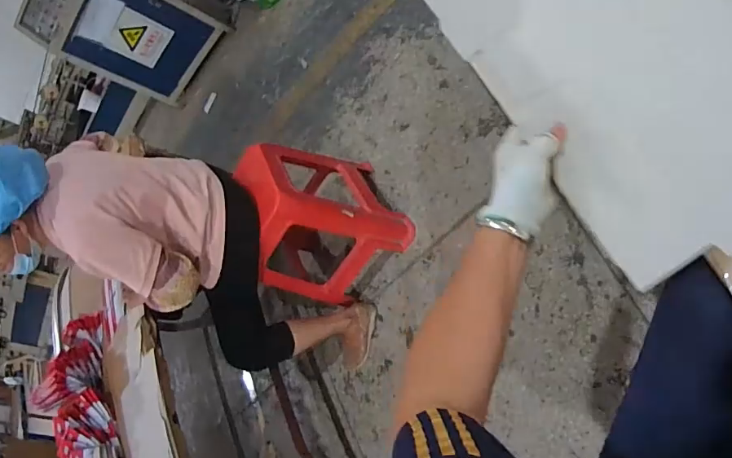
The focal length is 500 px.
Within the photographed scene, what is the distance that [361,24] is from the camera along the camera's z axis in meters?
2.022

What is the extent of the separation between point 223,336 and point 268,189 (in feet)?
1.474

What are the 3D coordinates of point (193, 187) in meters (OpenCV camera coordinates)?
(-0.440, -0.091, 1.211)

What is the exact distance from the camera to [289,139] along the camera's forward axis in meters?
2.225

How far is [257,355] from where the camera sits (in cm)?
145.1

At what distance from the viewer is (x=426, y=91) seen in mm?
1692

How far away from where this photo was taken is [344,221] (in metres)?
1.474

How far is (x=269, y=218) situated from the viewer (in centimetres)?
134.1

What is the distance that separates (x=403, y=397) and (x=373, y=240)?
46.26 inches

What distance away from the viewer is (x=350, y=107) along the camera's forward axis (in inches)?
77.91

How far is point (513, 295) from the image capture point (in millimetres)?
439

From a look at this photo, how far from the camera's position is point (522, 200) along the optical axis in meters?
0.457

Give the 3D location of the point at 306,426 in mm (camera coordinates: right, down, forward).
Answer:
(-262, 737, 1798)

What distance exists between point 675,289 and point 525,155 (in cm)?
19.7

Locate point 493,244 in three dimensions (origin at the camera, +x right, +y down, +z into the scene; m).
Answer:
(0.114, 0.015, 0.440)
